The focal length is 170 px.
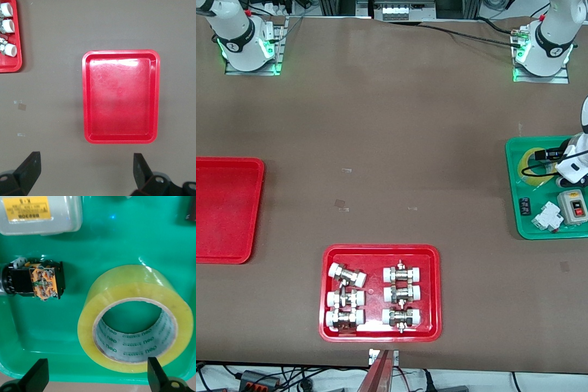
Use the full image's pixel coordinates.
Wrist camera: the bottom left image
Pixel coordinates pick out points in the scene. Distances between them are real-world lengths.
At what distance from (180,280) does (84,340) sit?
0.122 metres

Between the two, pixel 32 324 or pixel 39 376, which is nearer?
pixel 39 376

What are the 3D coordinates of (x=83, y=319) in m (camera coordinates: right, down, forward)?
(-0.013, 0.024, 0.156)

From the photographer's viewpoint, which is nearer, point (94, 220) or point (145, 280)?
point (145, 280)

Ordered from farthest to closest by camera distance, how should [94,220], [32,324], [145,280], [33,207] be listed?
[32,324], [94,220], [145,280], [33,207]

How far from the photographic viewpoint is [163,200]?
14.8 cm

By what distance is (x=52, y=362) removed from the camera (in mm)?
235

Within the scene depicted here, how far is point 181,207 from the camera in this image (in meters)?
0.149

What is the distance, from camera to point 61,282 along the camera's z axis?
178mm

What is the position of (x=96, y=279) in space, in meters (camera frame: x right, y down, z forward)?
(-0.002, -0.016, 0.189)

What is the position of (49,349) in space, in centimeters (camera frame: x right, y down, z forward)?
(-6.9, 7.9, 24.2)

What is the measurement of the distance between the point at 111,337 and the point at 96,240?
0.369ft

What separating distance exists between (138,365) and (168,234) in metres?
0.140

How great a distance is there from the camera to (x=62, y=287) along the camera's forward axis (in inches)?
7.19

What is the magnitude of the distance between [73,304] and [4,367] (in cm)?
12.3

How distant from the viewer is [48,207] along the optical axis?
11.5 cm

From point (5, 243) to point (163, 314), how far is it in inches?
7.41

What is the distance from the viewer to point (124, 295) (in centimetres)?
14.1

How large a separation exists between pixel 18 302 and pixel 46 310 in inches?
1.39

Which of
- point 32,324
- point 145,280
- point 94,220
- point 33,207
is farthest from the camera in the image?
point 32,324

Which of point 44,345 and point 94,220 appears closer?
point 94,220

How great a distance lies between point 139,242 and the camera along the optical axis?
16.8 cm

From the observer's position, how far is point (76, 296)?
201 mm
